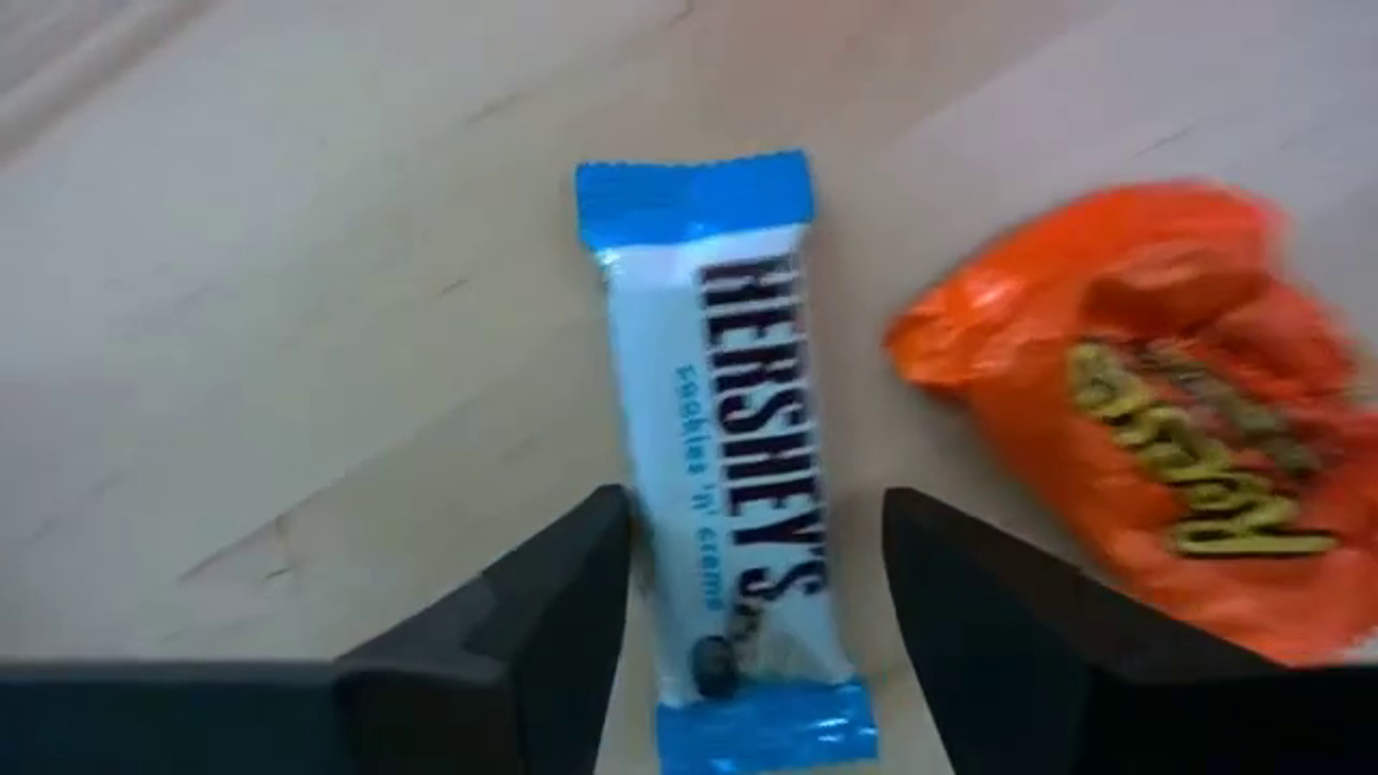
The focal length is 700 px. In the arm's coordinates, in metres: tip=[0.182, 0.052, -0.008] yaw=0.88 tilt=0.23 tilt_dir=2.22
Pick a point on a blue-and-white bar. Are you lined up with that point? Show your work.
Blue-and-white bar: pixel (724, 451)
Where the gripper would land: (759, 515)
Gap right in the picture: about -0.006 m
Gap up in the picture: about 0.012 m
Picture right, in the arm's axes = (cos(yaw), sin(yaw)) = (cos(0.88), sin(0.88)) = (0.637, 0.771)
Picture up, in the arm's axes = (-sin(yaw), cos(yaw)) = (-0.771, 0.637)
Move = gap right * picture right + gap up * picture up = -0.006 * (0.637, 0.771) + 0.012 * (-0.771, 0.637) = (-0.013, 0.003) m
Goal = tip + move = (0.182, 0.052) + (-0.013, 0.003) = (0.169, 0.055) m
Length of the move = sqrt((-0.013)^2 + 0.003^2) = 0.013 m
Lined up (within 0.02 m)? 0.013 < 0.02, so yes
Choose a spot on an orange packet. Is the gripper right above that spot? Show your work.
Orange packet: pixel (1176, 420)
Where the gripper would land: (759, 515)
Gap right in the picture: about 0.056 m
Gap up in the picture: about 0.017 m
Picture right, in the arm's axes = (cos(yaw), sin(yaw)) = (cos(0.88), sin(0.88)) = (0.637, 0.771)
Picture up, in the arm's axes = (-sin(yaw), cos(yaw)) = (-0.771, 0.637)
Move = gap right * picture right + gap up * picture up = 0.056 * (0.637, 0.771) + 0.017 * (-0.771, 0.637) = (0.023, 0.054) m
Goal = tip + move = (0.182, 0.052) + (0.023, 0.054) = (0.205, 0.106) m
Length of the move = sqrt(0.023^2 + 0.054^2) = 0.059 m
Lined up (within 0.02 m)? 0.059 >= 0.02, so no
